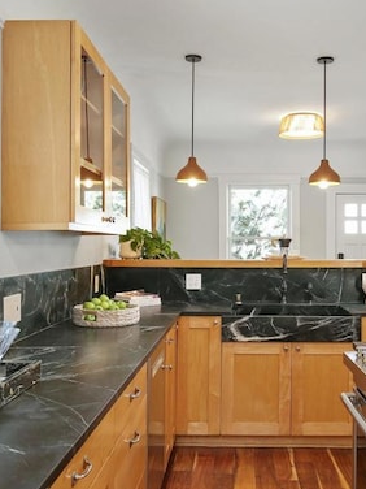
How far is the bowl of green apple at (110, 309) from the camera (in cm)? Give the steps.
Edges: (71, 311), (140, 311)
True size ≈ 35.8 cm
Size in the image = 140 - 71 = 69 px
Focal length ≈ 500 px
Distance = focal length × true size / size in the image = 500 × 35.8 / 69 = 259.4 cm
